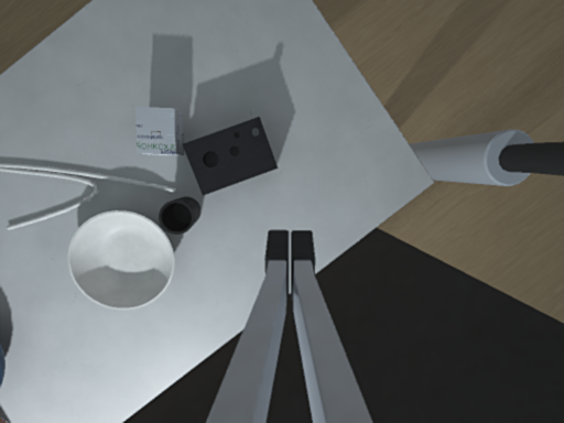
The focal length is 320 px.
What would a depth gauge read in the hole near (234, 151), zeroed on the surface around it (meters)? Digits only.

0.011

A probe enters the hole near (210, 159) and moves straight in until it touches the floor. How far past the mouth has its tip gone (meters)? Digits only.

0.021

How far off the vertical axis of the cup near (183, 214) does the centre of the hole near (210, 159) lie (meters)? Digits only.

0.091

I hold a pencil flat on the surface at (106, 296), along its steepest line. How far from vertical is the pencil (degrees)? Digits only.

35

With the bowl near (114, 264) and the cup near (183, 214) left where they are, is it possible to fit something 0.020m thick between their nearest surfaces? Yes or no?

No.

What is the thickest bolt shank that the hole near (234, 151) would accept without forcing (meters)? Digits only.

0.014

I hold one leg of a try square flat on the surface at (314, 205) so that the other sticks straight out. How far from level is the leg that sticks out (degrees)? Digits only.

90

